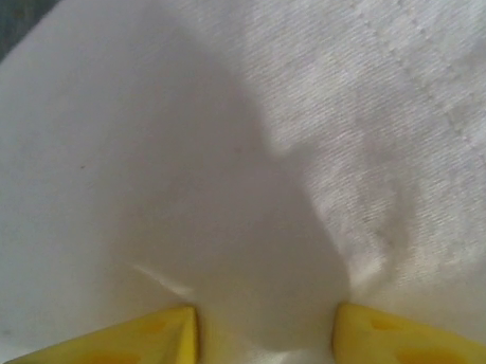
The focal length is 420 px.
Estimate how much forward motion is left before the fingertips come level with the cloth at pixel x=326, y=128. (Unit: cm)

The cloth at pixel x=326, y=128: 1.1 cm.

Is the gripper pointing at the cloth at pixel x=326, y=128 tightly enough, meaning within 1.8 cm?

No.

